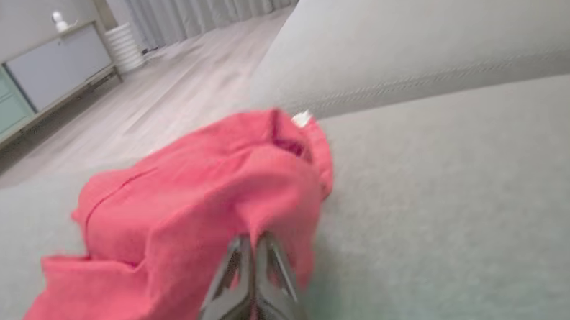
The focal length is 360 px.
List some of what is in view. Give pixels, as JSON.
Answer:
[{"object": "red cloth", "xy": [193, 230]}]

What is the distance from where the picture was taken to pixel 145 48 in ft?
12.833

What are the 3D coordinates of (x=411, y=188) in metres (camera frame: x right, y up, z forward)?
(0.070, -0.016, 0.206)

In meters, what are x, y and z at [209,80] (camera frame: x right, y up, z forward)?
(-0.439, 0.450, 2.093)

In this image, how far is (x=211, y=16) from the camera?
366.4cm

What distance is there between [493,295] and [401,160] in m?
0.110

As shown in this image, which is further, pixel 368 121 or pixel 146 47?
pixel 146 47

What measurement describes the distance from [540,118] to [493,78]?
0.224m

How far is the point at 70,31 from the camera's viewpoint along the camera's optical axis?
2460 mm

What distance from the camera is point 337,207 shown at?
0.207 m

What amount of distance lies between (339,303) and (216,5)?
12.597 feet

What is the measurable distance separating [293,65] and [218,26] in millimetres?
3406

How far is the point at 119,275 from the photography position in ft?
0.435

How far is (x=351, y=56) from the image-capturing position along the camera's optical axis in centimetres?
53.3

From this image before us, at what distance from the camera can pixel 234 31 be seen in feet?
10.678

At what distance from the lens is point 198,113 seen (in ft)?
5.450

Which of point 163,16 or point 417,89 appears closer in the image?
point 417,89

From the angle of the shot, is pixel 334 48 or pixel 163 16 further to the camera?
pixel 163 16
